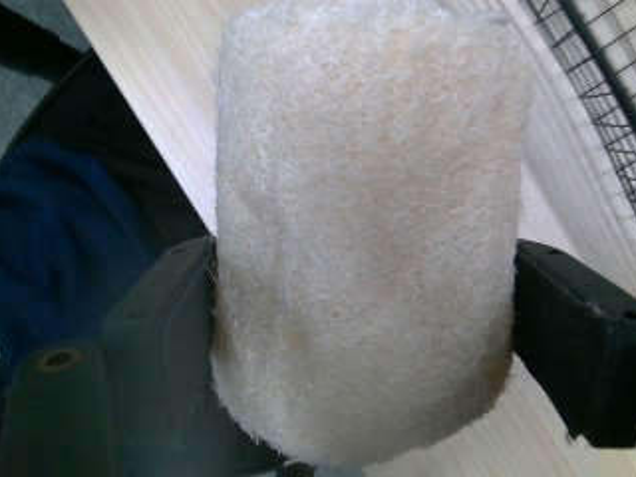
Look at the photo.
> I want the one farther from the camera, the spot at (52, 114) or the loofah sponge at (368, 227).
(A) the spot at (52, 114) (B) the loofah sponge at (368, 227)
A
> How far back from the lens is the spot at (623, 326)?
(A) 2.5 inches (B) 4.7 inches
A
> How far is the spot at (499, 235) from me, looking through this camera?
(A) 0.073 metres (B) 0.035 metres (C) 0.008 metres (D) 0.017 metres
A
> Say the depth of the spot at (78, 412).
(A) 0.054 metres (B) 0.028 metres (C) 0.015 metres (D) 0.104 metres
A
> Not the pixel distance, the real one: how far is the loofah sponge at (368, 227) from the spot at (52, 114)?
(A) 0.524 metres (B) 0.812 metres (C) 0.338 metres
A
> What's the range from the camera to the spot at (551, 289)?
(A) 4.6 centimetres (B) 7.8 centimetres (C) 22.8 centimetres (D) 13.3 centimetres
B
